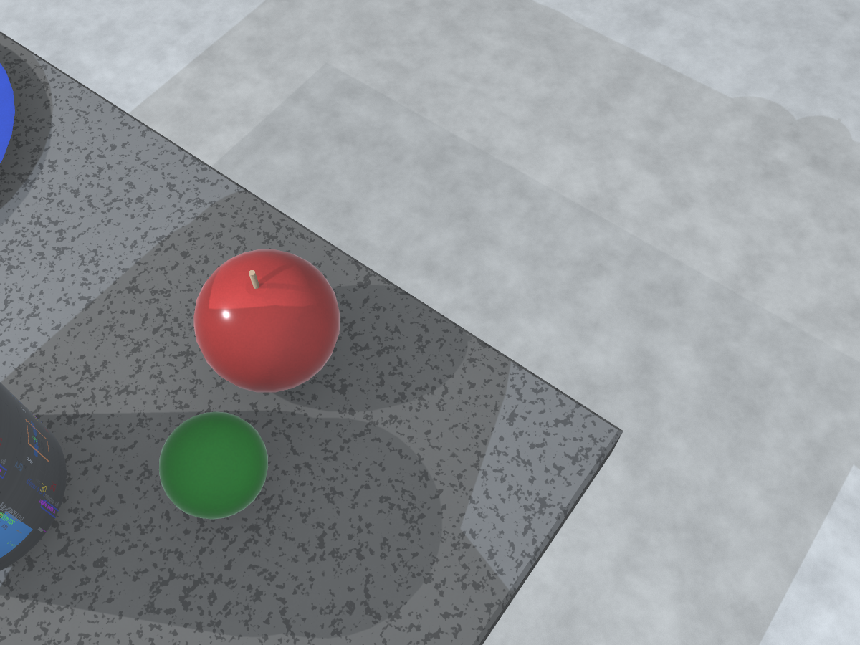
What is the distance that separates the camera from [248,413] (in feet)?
1.247

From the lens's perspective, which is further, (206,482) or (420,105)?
(420,105)

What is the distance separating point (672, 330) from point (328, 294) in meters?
0.946

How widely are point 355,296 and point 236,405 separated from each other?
0.250 feet

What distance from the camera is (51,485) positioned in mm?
344

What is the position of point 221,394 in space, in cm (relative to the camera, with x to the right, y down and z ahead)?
(-9.4, 3.2, 38.4)

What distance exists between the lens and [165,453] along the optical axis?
1.093 ft

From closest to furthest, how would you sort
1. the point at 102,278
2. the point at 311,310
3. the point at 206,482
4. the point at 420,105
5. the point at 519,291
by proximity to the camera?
1. the point at 206,482
2. the point at 311,310
3. the point at 102,278
4. the point at 519,291
5. the point at 420,105

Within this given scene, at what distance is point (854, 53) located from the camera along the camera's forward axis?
1.492 m

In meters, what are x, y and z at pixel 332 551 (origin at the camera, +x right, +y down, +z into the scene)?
(-0.040, 0.094, 0.350)

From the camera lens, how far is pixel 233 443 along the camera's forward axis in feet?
1.086

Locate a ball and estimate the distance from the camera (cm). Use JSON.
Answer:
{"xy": [213, 465], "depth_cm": 32.5}

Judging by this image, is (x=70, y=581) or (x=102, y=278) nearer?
(x=70, y=581)

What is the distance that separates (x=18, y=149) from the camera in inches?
17.86

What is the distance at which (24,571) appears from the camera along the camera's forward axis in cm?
34.6

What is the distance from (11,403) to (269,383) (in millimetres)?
96

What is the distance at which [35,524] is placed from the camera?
0.338 metres

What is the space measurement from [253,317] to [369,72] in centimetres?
120.6
